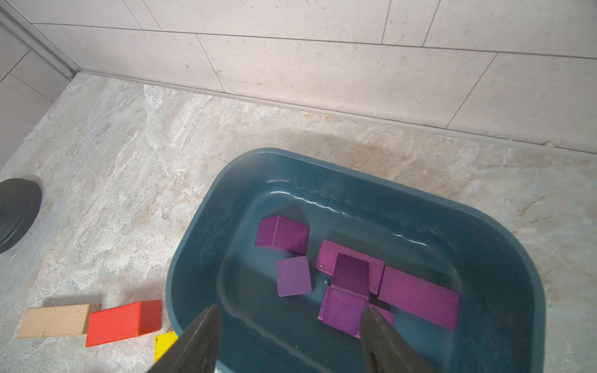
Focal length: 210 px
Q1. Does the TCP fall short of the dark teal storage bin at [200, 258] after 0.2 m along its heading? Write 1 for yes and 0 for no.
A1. 0

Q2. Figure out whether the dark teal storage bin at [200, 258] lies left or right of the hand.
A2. left

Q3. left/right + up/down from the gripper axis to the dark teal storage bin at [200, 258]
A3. left by 0.091 m / down by 0.058 m

